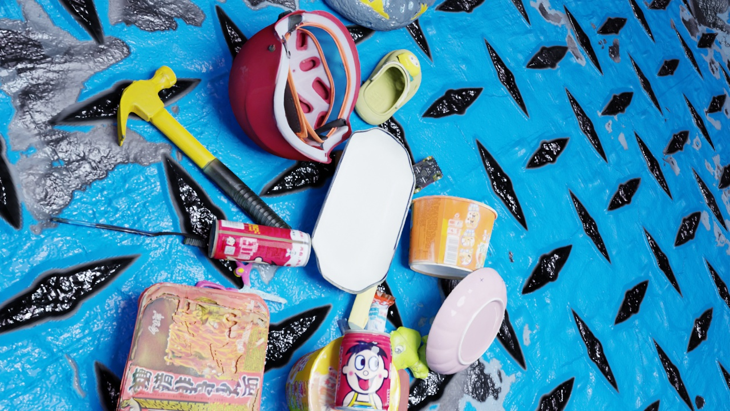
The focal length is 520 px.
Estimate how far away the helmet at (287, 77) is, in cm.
79.2
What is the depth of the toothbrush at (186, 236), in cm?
68.1
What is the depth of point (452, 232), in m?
0.83
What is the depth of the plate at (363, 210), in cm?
82.4
